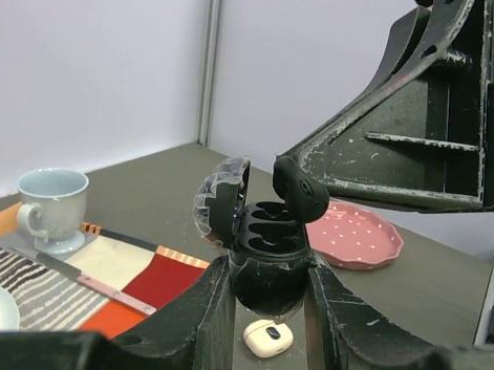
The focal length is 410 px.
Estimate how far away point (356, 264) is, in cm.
62.3
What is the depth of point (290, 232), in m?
0.13
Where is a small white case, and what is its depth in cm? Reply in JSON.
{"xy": [267, 340], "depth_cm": 45.1}
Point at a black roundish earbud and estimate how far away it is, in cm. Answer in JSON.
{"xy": [305, 196], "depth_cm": 13.9}
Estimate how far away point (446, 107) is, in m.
0.18
